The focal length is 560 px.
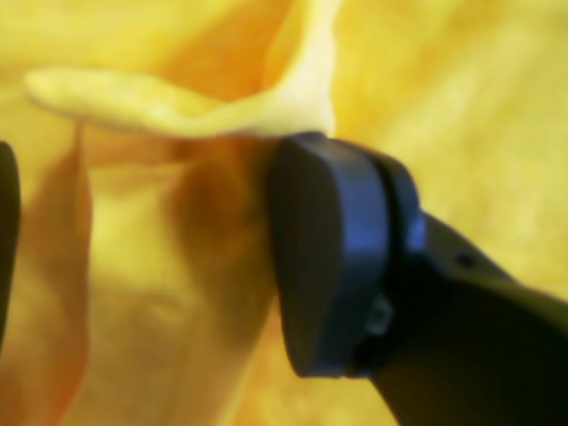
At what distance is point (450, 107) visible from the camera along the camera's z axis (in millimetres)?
128

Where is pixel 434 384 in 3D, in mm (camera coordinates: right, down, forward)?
(20, 24, 85)

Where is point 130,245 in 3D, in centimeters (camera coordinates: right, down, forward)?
(-3.1, 0.6, 10.7)

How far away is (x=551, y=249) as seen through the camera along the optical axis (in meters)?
0.138

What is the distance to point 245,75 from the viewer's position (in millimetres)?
116

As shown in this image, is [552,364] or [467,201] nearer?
[552,364]

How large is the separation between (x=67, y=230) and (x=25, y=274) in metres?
0.014

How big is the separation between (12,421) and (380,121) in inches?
4.13

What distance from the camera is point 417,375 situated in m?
0.087

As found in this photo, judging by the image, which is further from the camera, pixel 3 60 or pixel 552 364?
pixel 3 60

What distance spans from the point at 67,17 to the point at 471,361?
0.093m

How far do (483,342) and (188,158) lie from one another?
61mm

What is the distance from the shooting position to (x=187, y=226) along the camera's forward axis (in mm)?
110

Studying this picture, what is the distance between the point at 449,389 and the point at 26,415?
89 mm

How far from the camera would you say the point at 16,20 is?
10.4 cm

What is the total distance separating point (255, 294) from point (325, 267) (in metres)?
0.032

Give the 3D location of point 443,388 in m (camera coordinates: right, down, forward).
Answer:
(0.021, 0.024, 0.083)

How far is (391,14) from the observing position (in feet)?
0.400

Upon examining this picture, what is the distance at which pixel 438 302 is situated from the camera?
8.2 cm

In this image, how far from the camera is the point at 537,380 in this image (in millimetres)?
70
